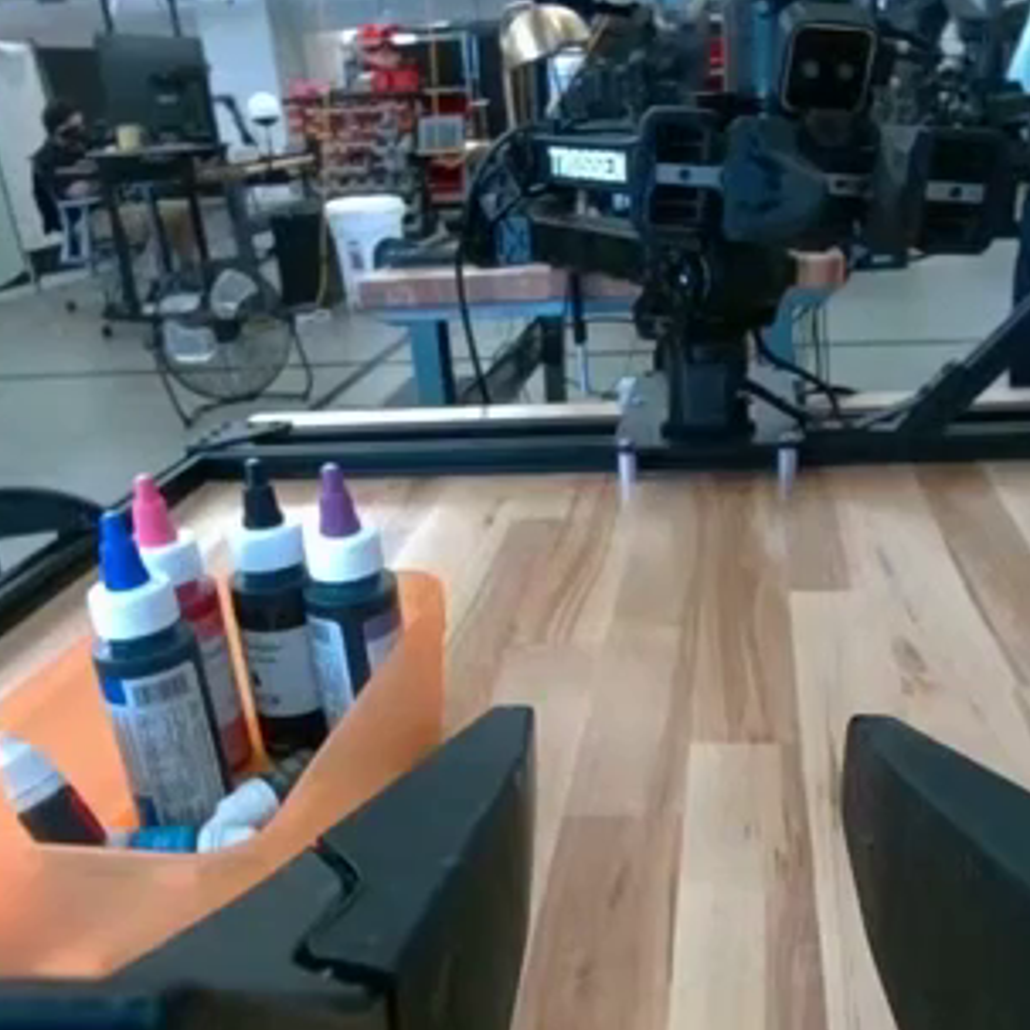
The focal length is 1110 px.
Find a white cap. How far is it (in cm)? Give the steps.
Pixel: (137, 613)
Endpoints: (89, 616), (176, 598)
Size in the image = √((176 − 89)² + (616 − 598)²) = 89 px
Physical size ≈ 2.8 cm
Depth = focal length × physical size / size in the image = 1110 × 2.8 / 89 = 34.9 cm
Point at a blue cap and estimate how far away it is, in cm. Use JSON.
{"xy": [113, 535], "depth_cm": 36.4}
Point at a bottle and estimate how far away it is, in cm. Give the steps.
Pixel: (151, 684)
Endpoints: (99, 685), (197, 655)
Size in the image = √((197 − 99)² + (685 − 655)²) = 102 px
Physical size ≈ 3.3 cm
Depth = focal length × physical size / size in the image = 1110 × 3.3 / 102 = 35.9 cm
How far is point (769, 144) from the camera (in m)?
0.533
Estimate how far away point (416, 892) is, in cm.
6.8
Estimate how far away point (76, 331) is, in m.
5.040
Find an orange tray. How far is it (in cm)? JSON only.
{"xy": [32, 909], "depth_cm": 30.1}
